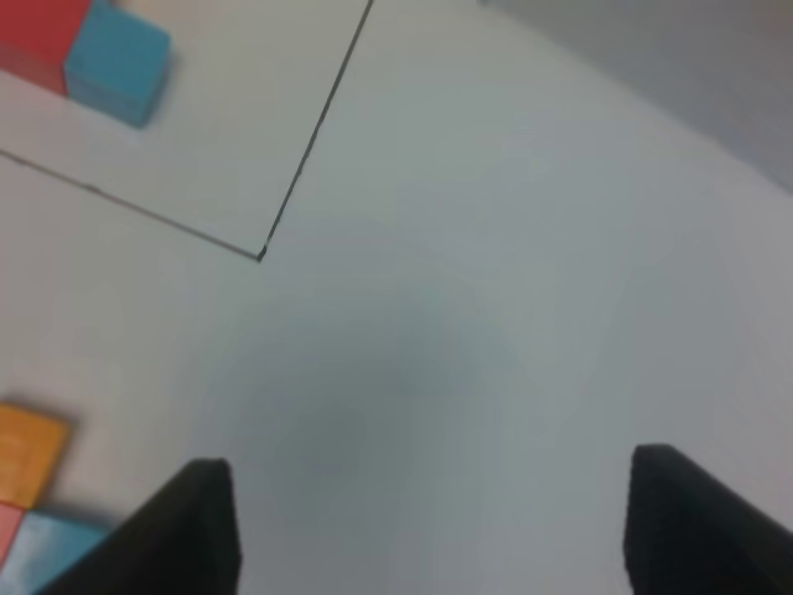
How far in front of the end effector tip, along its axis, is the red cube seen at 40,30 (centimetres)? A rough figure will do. 32 cm
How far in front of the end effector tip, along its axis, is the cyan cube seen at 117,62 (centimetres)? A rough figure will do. 32 cm
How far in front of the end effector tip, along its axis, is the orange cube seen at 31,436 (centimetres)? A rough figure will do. 21 cm
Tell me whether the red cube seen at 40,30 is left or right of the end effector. Left
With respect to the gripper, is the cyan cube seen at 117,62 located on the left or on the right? Left
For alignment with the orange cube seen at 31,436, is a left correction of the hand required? Yes
